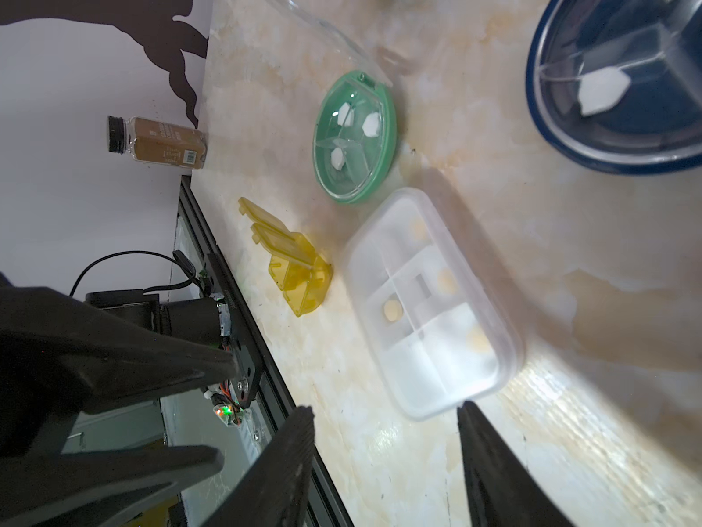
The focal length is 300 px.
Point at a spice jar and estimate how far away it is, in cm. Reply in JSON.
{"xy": [161, 144], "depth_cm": 39.6}
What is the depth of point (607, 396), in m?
0.108
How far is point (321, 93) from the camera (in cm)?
23.1
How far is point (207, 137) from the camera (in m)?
0.442
